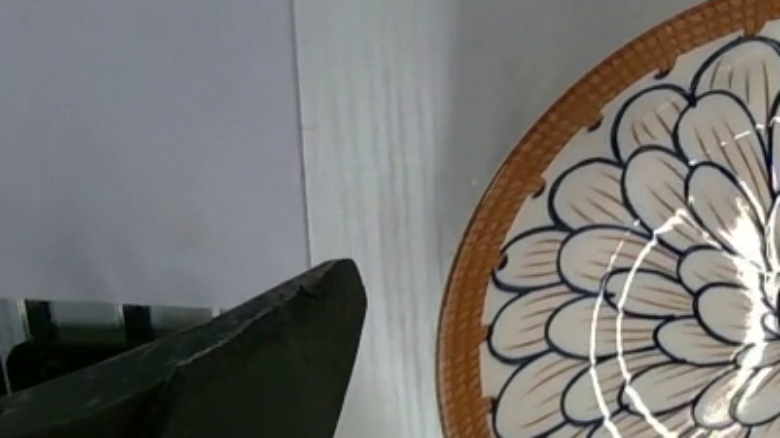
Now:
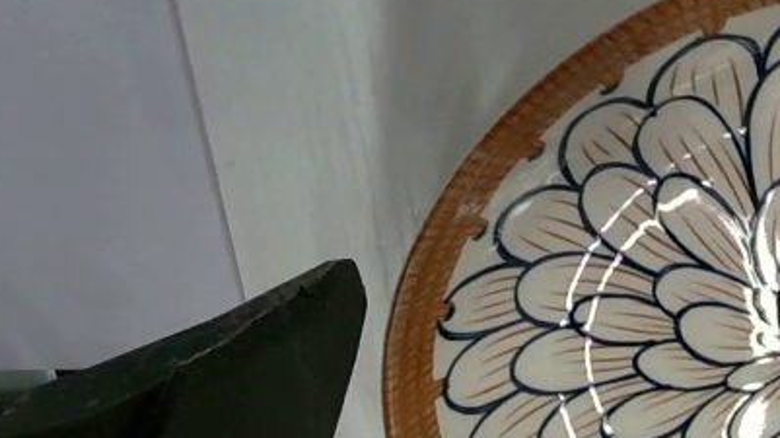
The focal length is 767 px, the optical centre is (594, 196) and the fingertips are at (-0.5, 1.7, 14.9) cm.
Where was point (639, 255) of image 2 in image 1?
[668, 235]
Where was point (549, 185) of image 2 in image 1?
[600, 158]
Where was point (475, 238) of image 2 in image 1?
[534, 196]
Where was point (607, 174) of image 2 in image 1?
[649, 155]
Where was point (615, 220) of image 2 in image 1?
[650, 200]
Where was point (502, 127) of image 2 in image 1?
[573, 94]
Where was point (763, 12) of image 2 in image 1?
out of view
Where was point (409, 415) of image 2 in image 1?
[458, 352]
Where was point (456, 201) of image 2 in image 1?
[525, 156]
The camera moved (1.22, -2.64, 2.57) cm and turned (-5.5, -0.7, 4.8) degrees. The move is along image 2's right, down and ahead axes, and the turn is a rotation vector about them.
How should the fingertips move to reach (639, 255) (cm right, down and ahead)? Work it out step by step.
In image 1: (668, 235)
Lens distortion: small
Without the rotation = (668, 235) rotated by (5.5, 0.7, -4.8) degrees = (677, 155)
Disparity in y = 155 - 255 = -100 px
Pixels from centre = 155 - 196 = -41 px
Depth = (focal length * move down - pixels from centre * move ahead) / disparity = (767 * (-2.64) - (-41) * 2.57) / (-100) = (-2024.88 - (-105.37)) / (-100) = -1919.51 / (-100) = 19.2 cm
Right of the camera = (x - centre x) * depth / focal length = (639 - 594) * 19.2 / 767 = 1.1 cm
Down from the camera = (y - centre y) * depth / focal length = (255 - 196) * 19.2 / 767 = 1.5 cm
From the fingertips = (right, down, depth) - fingertips = (1.1, 1.5, 19.2) - (-0.5, 1.7, 14.9) = (1.6, -0.2, 4.3) cm
If I closed now, would that point be between the fingertips? no
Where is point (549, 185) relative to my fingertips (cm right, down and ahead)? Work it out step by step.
In image 1: (600, 158)
Lens distortion: small
Without the rotation = (600, 158) rotated by (5.5, 0.7, -4.8) degrees = (603, 83)
Disparity in y = 83 - 185 = -102 px
Pixels from centre = 83 - 196 = -113 px
Depth = (focal length * move down - pixels from centre * move ahead) / disparity = (767 * (-2.64) - (-113) * 2.57) / (-102) = (-2024.88 - (-290.41)) / (-102) = -1734.47 / (-102) = 17.0 cm
Right of the camera = (x - centre x) * depth / focal length = (549 - 594) * 17.0 / 767 = -1.0 cm
Down from the camera = (y - centre y) * depth / focal length = (185 - 196) * 17.0 / 767 = -0.2 cm
From the fingertips = (right, down, depth) - fingertips = (-1.0, -0.2, 17.0) - (-0.5, 1.7, 14.9) = (-0.5, -1.9, 2.1) cm
If I closed now, would that point be between the fingertips? no
